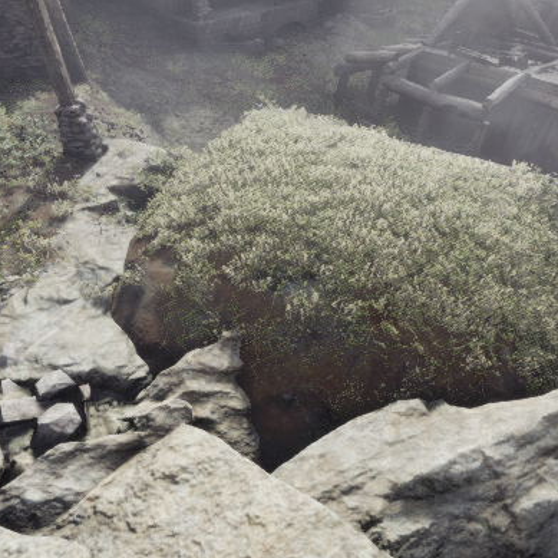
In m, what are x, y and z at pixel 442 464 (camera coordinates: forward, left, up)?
(5.89, -2.13, -2.38)

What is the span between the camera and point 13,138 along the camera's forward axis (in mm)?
11996

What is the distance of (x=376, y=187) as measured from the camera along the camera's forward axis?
921cm

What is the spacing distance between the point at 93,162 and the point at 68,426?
7.11 m

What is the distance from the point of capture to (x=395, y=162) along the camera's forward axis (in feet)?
32.8

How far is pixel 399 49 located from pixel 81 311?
57.6ft

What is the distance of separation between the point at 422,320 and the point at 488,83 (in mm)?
13391

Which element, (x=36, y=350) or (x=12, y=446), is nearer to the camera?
(x=12, y=446)

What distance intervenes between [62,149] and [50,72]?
6.55 ft

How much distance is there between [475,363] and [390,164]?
4749mm

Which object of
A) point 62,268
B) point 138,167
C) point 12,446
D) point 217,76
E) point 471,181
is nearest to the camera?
point 12,446

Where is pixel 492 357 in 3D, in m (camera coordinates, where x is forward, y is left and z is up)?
(7.29, -3.54, -1.29)

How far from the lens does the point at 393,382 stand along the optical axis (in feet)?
23.8

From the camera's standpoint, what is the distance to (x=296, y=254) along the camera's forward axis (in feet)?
26.7

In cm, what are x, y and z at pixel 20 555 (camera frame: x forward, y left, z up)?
(509, 252, -273)

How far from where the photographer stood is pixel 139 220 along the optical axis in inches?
400

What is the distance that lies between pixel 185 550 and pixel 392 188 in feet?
22.8

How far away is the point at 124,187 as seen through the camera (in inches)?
433

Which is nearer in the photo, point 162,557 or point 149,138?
point 162,557

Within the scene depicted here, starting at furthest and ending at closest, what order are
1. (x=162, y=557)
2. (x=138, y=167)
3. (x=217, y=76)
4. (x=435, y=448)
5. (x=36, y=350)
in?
(x=217, y=76), (x=138, y=167), (x=36, y=350), (x=435, y=448), (x=162, y=557)

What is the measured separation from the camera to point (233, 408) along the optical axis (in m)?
7.36

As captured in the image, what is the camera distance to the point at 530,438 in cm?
606

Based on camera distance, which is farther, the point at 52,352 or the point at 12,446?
the point at 52,352
